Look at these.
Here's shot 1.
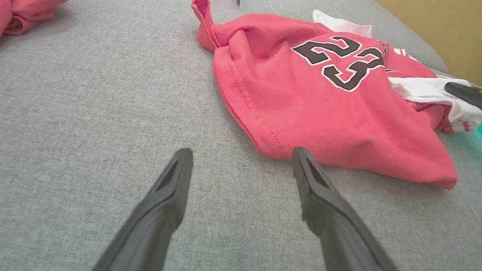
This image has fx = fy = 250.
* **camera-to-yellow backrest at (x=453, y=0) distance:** 763mm
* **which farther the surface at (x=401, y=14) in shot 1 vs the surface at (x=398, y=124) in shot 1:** the surface at (x=401, y=14) in shot 1
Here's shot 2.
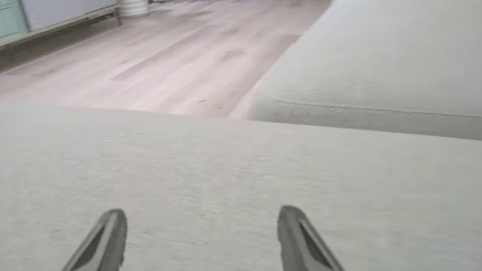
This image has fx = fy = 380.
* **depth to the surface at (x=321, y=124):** 538mm
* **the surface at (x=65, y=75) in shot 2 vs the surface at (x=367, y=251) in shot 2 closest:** the surface at (x=367, y=251) in shot 2
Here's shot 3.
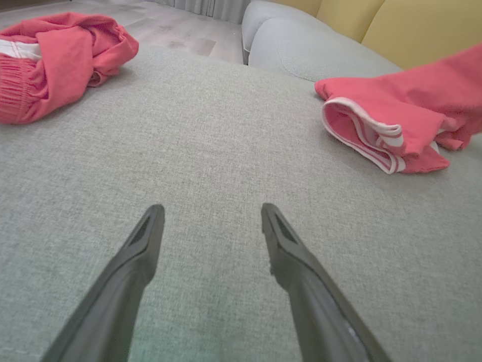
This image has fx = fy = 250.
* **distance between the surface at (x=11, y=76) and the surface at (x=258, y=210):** 195mm
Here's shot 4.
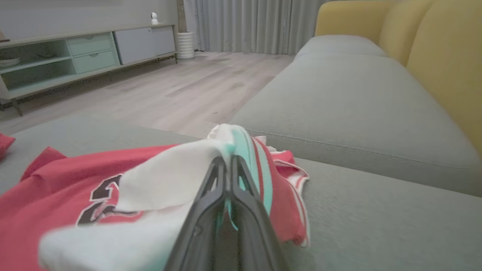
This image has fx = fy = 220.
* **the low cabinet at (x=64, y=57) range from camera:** 1696mm
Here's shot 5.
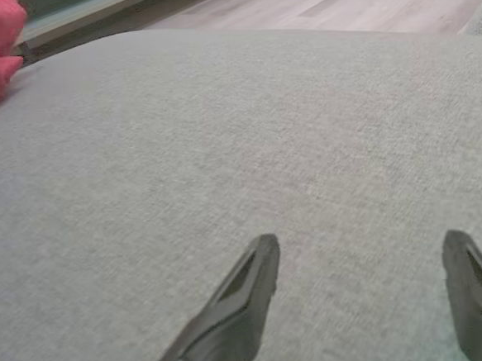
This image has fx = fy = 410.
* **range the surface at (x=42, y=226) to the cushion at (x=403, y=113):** 168mm
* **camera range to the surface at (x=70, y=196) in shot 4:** 258mm
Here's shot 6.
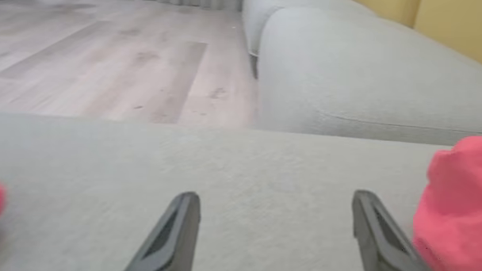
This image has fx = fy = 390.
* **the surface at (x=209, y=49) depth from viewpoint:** 2209mm
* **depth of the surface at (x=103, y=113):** 1313mm
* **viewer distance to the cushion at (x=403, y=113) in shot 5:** 180mm
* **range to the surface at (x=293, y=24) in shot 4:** 3252mm
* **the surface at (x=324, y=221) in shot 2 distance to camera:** 231mm
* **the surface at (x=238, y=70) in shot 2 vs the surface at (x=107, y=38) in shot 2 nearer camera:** the surface at (x=238, y=70) in shot 2
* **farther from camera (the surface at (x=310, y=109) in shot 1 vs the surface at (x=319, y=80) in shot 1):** the surface at (x=319, y=80) in shot 1
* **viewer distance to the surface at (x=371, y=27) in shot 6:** 1136mm
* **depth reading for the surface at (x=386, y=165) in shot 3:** 238mm
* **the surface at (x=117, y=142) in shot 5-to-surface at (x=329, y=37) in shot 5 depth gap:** 70mm
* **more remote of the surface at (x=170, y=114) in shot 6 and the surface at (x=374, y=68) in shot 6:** the surface at (x=170, y=114) in shot 6
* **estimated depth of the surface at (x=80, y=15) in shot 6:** 2666mm
